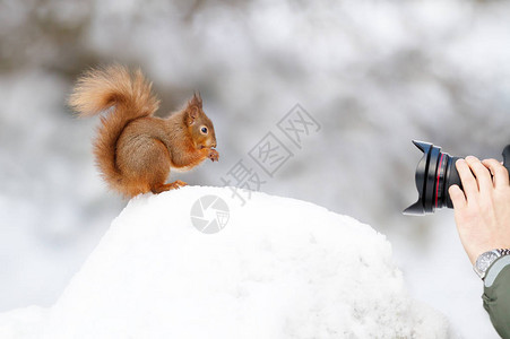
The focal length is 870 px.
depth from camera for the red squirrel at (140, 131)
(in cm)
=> It's roughly 129.4 centimetres from the lens.
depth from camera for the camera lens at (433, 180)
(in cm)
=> It's roughly 102.5 centimetres from the lens.
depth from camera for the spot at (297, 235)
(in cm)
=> It's roughly 108.7 centimetres from the lens.
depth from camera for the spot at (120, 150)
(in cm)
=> It's roughly 129.4 centimetres from the lens.
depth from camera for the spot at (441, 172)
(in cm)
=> It's roughly 102.3 centimetres from the lens.
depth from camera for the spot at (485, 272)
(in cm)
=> It's roughly 91.1 centimetres from the lens.
